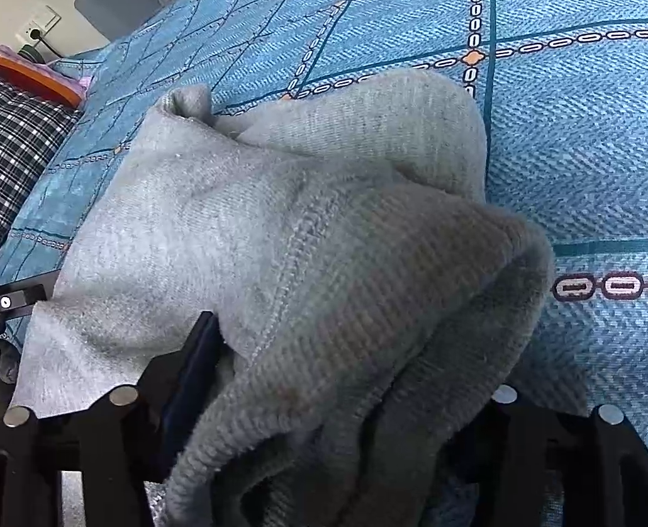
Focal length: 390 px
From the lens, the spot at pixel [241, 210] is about 11 cm away.
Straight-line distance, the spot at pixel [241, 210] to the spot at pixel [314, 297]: 4 cm.
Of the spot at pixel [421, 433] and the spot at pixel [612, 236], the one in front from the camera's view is the spot at pixel [421, 433].
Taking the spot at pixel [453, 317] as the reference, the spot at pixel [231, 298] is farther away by 3 cm.
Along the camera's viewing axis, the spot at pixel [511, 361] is 8 cm out.
